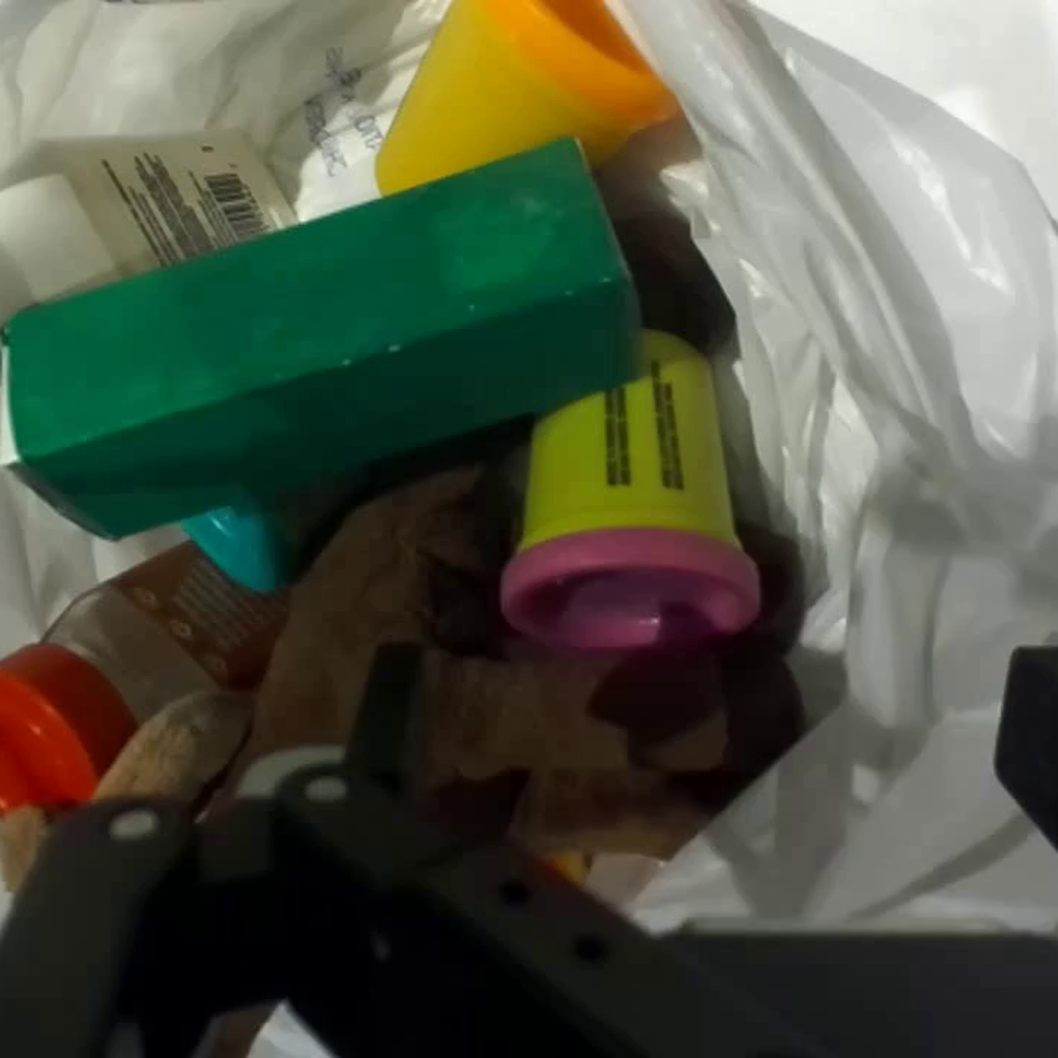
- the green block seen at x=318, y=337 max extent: 0.113 metres.
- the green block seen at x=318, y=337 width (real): 0.046 metres.
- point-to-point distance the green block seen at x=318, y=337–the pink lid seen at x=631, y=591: 0.078 metres.
